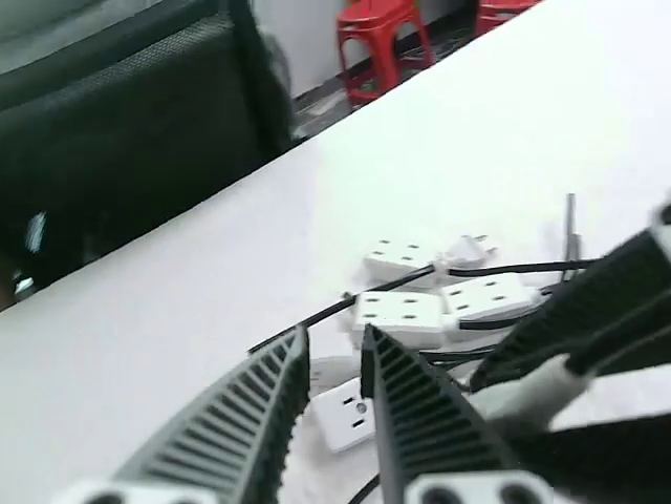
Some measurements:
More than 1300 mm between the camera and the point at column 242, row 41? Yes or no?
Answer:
No
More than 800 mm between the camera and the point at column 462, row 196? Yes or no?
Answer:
No
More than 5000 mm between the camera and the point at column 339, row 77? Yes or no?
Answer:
No
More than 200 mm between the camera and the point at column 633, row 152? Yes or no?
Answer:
Yes
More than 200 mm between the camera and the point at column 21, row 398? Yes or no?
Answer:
Yes
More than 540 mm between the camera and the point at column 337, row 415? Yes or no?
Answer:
No
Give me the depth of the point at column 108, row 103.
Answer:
~504 mm
